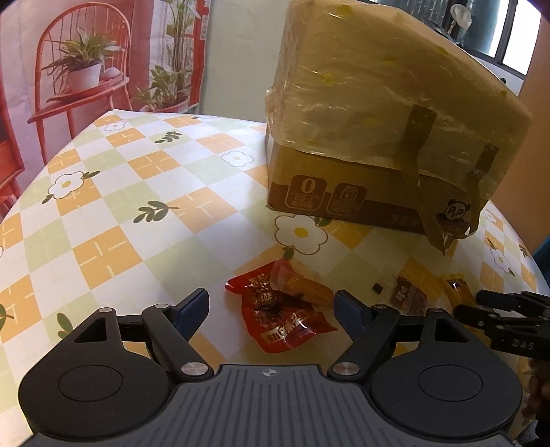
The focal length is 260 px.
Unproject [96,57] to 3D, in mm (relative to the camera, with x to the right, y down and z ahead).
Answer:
(-620, -618, 576)

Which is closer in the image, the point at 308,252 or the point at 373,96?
the point at 373,96

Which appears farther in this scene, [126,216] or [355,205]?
[355,205]

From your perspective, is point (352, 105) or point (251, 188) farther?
point (251, 188)

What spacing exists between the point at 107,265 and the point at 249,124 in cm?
34.0

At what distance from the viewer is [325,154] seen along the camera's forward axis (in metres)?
0.219

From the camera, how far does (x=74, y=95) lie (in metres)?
0.582

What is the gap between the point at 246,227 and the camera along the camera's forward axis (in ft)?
0.836

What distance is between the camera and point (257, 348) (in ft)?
0.569

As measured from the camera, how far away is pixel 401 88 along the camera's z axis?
0.549 ft

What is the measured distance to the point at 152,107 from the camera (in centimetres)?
97.8

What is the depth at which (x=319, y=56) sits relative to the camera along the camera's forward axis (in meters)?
0.157

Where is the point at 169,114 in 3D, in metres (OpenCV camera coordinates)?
(-0.199, -0.228, 0.423)

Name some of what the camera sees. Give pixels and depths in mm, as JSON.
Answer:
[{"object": "flower-checked tablecloth", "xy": [102, 213], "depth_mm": 229}, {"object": "crinkled red snack packet", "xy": [282, 316], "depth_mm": 184}]

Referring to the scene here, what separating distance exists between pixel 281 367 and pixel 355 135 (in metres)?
0.198

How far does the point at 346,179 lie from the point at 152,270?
0.197 meters

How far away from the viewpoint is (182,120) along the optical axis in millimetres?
405

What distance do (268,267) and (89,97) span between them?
94.1 centimetres
